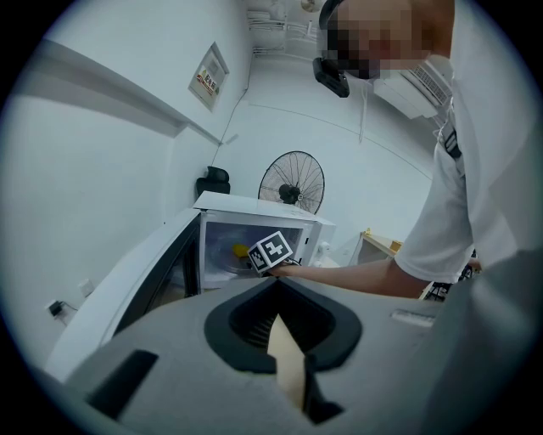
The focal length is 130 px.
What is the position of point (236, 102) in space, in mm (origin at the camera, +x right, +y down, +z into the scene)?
(-504, -1501, 1339)

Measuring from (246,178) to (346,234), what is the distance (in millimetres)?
1663

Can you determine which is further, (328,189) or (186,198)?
(328,189)

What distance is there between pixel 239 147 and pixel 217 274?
162.3cm

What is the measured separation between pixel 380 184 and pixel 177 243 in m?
2.333

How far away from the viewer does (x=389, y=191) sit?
5.309ft

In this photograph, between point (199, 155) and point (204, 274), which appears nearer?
point (204, 274)

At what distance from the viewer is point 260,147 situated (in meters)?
1.537

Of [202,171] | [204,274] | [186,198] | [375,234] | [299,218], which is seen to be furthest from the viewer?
[375,234]

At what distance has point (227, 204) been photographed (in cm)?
34.7

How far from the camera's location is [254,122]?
1467mm

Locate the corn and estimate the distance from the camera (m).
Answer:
(239, 251), 0.443 m

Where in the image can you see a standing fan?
(293, 183)

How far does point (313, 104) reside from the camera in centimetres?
139.2

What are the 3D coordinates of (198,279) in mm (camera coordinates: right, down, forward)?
(-182, 155, 265)

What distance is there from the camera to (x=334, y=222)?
1743mm

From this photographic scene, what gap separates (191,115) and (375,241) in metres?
2.462

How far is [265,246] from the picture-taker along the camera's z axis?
0.281 m

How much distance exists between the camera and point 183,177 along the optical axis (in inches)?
39.87
